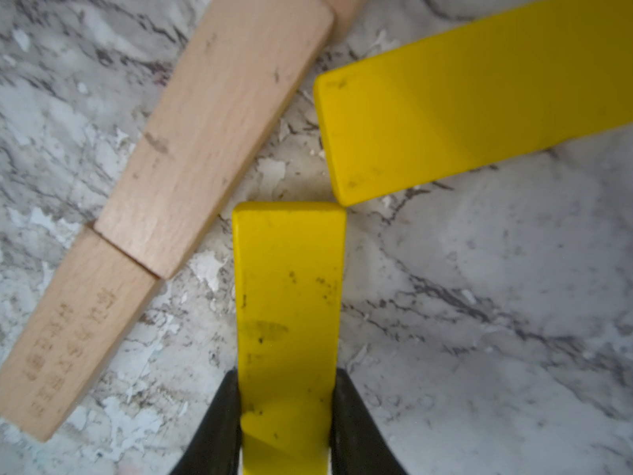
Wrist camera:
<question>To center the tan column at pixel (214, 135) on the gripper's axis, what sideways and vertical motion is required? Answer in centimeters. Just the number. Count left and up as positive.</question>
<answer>+1.7, +7.9</answer>
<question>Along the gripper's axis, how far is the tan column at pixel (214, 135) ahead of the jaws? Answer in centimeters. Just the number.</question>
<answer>0.7</answer>
